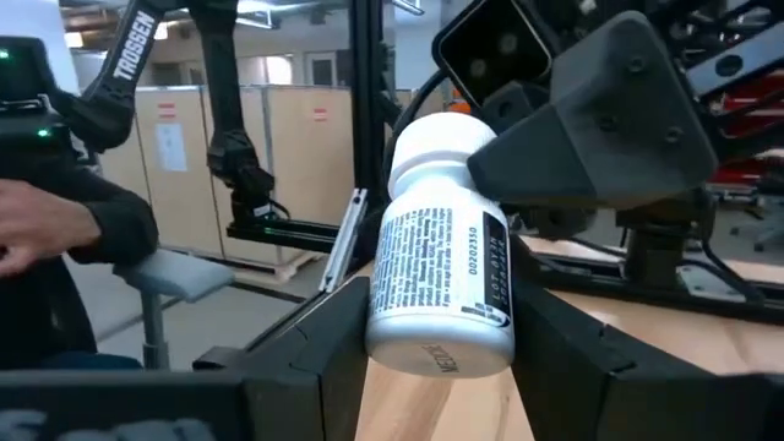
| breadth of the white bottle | 1.3 inches |
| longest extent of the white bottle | 2.9 inches |
